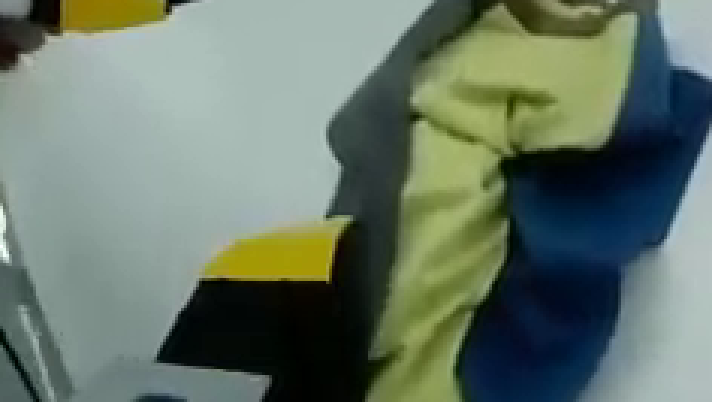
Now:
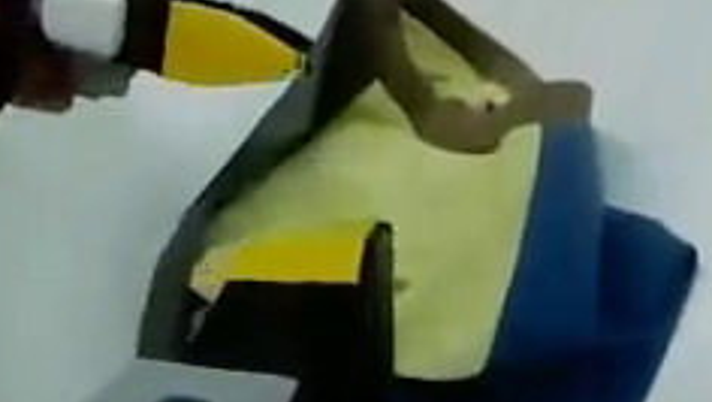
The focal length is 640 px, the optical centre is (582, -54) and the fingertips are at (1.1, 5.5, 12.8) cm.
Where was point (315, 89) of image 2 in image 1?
[466, 2]
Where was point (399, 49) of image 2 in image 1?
out of view
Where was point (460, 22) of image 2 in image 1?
out of view
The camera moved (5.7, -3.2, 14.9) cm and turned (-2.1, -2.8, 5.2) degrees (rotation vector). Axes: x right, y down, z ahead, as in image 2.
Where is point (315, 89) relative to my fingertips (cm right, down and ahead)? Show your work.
Match in image 1: (466, 2)
Lens distortion: too large to triangulate
Estimated depth ≈ 24.5 cm
Right of the camera ≈ -11.1 cm
Down from the camera ≈ 5.9 cm
From the fingertips = (right, down, depth) - fingertips = (-11.1, 5.9, 24.5) - (1.1, 5.5, 12.8) = (-12.2, 0.4, 11.7) cm
Would closing now pinch that exact spot? no
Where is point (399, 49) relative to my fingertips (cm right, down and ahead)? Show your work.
Match in image 1: out of view, so can't triangulate
Estimated depth ≈ 26.9 cm
Right of the camera ≈ -8.0 cm
Down from the camera ≈ 4.5 cm
From the fingertips = (right, down, depth) - fingertips = (-8.0, 4.5, 26.9) - (1.1, 5.5, 12.8) = (-9.1, -1.0, 14.1) cm
Would closing now pinch that exact spot? no
